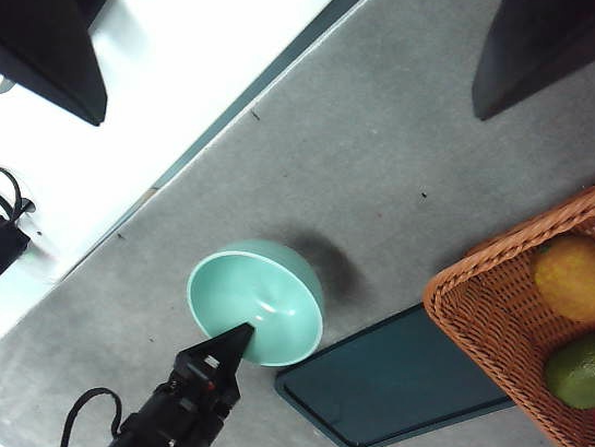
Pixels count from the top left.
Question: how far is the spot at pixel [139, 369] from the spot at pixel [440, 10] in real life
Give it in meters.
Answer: About 0.562 meters.

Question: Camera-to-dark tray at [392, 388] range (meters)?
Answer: About 0.564 meters.

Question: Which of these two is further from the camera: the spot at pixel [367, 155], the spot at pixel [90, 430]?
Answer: The spot at pixel [90, 430].

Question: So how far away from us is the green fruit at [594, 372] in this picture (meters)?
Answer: About 0.418 meters.

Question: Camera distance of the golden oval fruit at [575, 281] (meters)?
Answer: About 0.374 meters.

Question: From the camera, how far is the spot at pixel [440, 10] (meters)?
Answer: About 0.343 meters.

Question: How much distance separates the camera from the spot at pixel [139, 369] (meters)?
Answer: About 0.662 meters.

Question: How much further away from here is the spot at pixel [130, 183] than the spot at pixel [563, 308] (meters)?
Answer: About 0.096 meters.

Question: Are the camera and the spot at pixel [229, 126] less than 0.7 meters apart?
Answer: Yep.

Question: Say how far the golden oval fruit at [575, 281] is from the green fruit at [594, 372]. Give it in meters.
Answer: About 0.100 meters.

